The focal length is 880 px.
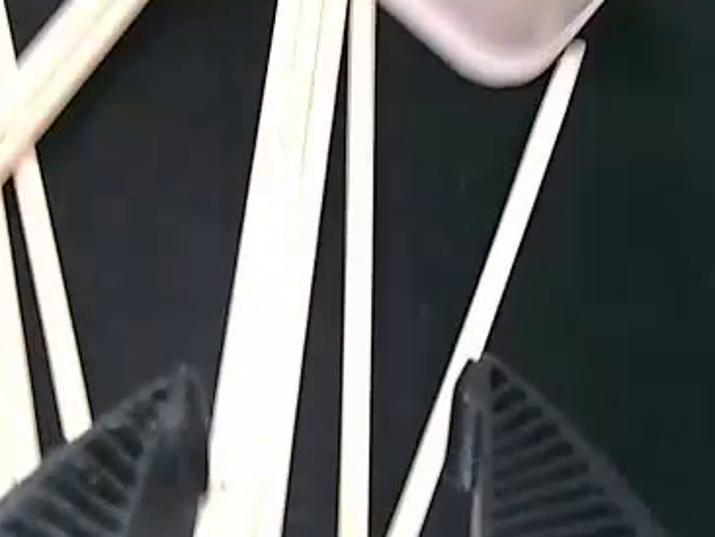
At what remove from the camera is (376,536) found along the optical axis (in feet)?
0.608

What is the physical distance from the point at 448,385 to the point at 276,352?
38 mm

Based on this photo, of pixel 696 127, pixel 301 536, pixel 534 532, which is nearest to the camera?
pixel 534 532

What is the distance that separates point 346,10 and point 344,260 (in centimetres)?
6.1

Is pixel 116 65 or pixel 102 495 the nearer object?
pixel 102 495

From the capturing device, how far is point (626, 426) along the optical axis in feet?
0.664

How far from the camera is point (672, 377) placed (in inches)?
8.15

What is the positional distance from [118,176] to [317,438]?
0.071m

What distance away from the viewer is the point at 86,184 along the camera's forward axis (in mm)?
188

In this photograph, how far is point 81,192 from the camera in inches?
7.39

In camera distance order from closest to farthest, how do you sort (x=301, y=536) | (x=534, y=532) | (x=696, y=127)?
(x=534, y=532) → (x=301, y=536) → (x=696, y=127)

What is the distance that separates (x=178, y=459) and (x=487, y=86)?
0.128 meters

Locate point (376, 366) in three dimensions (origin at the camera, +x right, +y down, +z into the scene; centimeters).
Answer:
(0.4, 2.1, 19.3)

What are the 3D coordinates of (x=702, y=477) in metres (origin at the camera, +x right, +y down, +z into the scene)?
(0.075, 0.046, 0.203)

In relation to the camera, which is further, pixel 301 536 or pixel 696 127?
pixel 696 127

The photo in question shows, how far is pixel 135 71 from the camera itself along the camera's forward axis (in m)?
0.196

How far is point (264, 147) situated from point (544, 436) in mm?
105

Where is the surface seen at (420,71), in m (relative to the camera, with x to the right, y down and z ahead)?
(0.015, -0.046, 0.211)

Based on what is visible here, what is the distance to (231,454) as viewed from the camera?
7.21 inches

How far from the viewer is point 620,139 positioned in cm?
21.8

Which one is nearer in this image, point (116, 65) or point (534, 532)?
point (534, 532)

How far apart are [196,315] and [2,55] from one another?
72 millimetres

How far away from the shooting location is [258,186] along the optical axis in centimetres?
19.5
